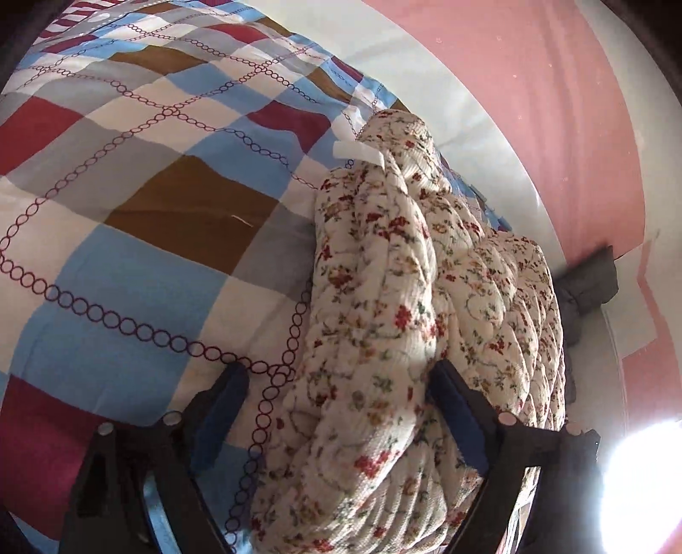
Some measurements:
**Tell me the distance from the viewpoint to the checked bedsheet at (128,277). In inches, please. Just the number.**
3.3

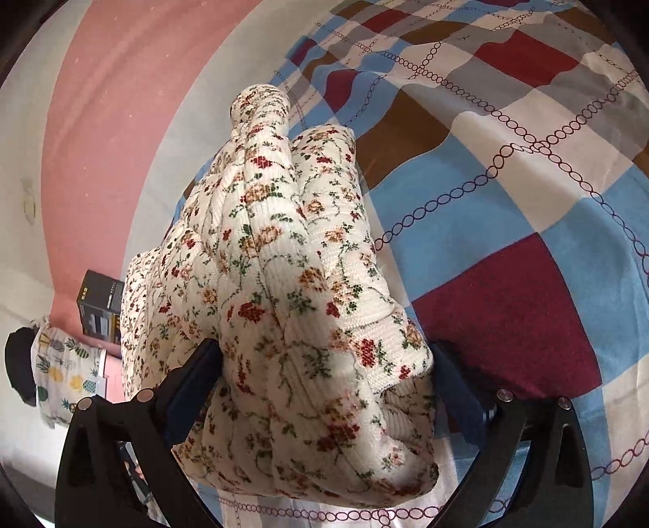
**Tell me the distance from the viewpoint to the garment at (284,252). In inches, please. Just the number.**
3.3

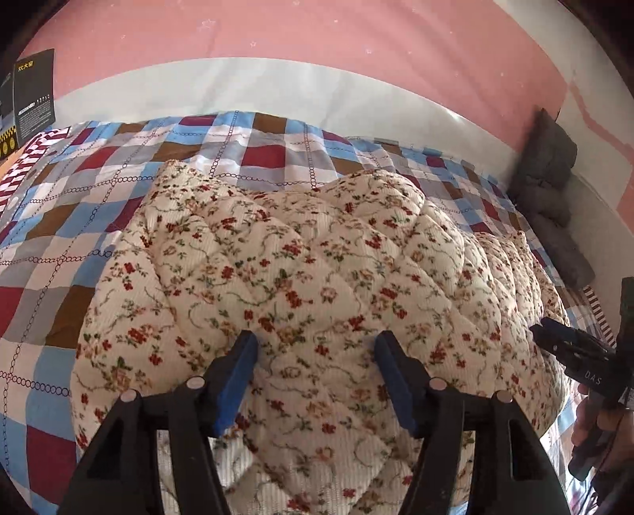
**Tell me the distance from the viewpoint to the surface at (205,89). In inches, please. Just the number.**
15.5

